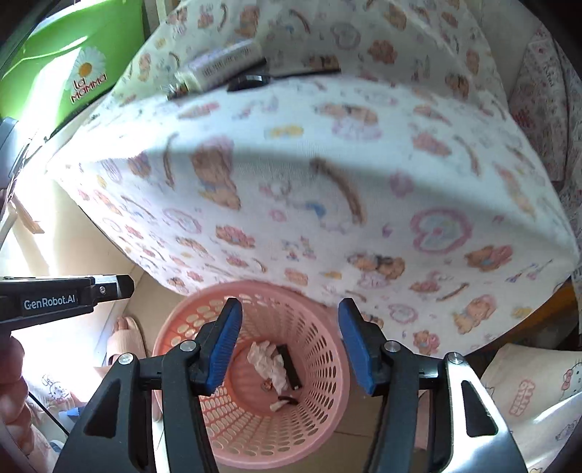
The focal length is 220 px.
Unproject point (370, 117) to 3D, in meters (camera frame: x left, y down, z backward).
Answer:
(-0.045, -0.073, -0.107)

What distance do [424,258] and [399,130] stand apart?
0.235 feet

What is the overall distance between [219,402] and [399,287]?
14.06 inches

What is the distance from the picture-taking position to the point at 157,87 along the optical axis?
0.671 feet

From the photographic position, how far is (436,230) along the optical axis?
8.7 centimetres

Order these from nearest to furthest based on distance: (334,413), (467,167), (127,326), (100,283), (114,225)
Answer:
(467,167)
(100,283)
(334,413)
(114,225)
(127,326)

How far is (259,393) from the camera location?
0.377 metres

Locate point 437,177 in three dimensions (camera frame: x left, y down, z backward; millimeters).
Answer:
(-62, -29, -76)

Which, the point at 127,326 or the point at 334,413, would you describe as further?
the point at 127,326

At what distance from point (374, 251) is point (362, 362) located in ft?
0.216

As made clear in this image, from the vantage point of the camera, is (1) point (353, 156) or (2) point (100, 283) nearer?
(1) point (353, 156)

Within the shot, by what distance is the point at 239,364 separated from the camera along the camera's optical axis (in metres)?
0.414

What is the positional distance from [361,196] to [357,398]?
1.430ft

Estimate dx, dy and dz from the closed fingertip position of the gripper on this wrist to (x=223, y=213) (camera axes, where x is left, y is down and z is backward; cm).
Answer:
(4.1, -5.5, -0.1)

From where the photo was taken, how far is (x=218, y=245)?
0.598 feet

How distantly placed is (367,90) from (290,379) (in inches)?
18.57

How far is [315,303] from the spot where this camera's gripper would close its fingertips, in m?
0.152

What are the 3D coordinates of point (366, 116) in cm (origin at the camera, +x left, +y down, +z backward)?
(-4.3, -7.3, -10.7)

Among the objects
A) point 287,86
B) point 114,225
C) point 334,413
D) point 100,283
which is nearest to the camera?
point 100,283

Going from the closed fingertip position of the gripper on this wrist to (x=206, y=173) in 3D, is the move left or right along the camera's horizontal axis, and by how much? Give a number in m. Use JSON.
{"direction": "left", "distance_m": 0.042}

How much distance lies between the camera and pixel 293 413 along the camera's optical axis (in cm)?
31.6

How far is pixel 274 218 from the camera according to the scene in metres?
0.120

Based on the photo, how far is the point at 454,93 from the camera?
163mm

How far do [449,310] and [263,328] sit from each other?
0.326 metres

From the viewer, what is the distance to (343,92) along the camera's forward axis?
0.134 meters

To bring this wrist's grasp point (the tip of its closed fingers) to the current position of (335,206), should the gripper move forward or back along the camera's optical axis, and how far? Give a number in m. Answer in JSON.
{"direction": "back", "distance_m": 0.033}
